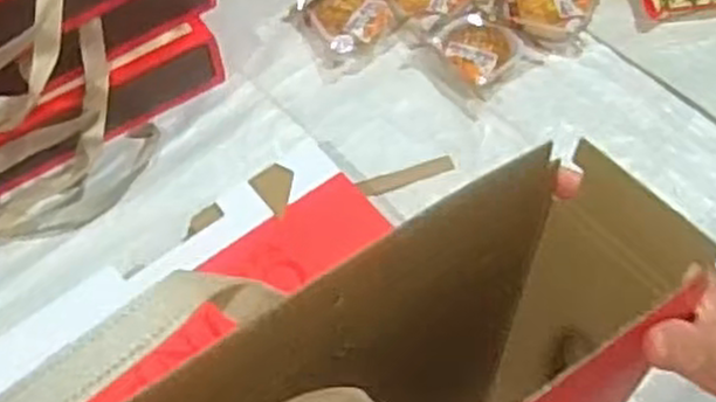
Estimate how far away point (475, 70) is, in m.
0.944
